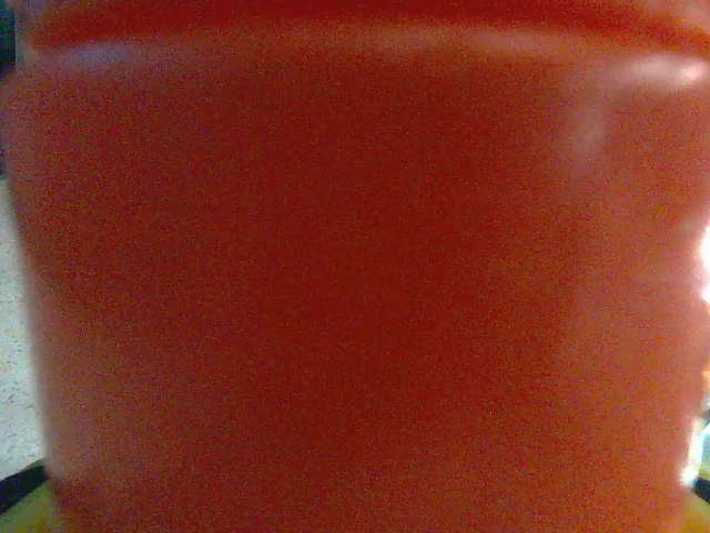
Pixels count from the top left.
For point (12, 285) versus point (9, 365), the deeper object is point (12, 285).
Between point (12, 285) and point (9, 365), the distance is 11.1 cm.
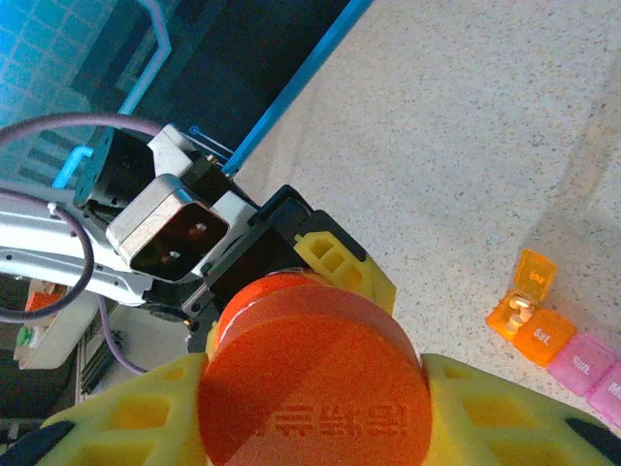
For point (284, 57) versus the strip located at (548, 330), the deeper object is point (284, 57).
Between point (308, 86) and the strip located at (548, 330), the distance is 54.9 cm.
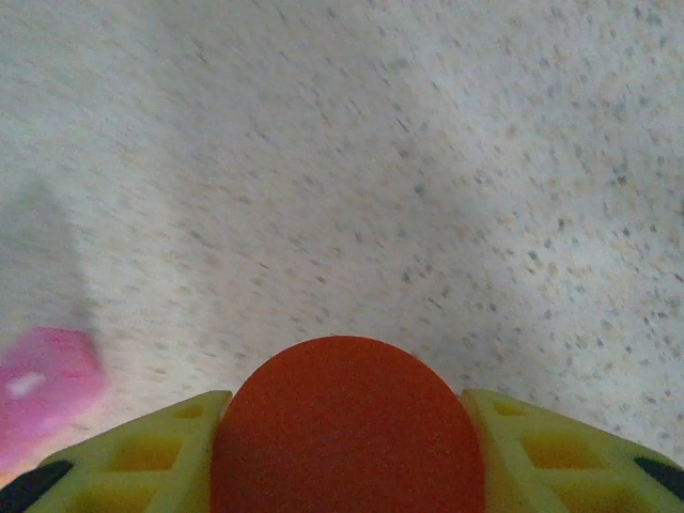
For the round red-orange cap located at (347, 428) versus point (325, 265), the deeper object is point (325, 265).
Between point (561, 266) and the round red-orange cap located at (347, 428), the distance is 11.3 cm.
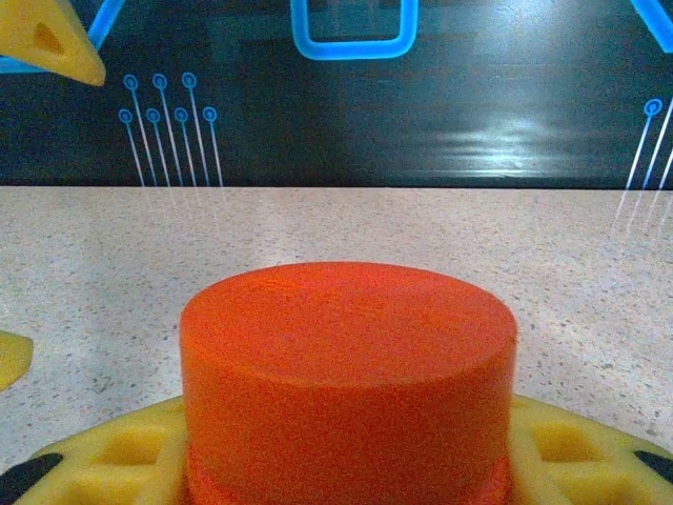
For point (95, 277) versus the orange bottle located at (347, 358), the deeper object is point (95, 277).
Between the orange bottle located at (347, 358) and point (35, 265), the distance is 41.7 cm.
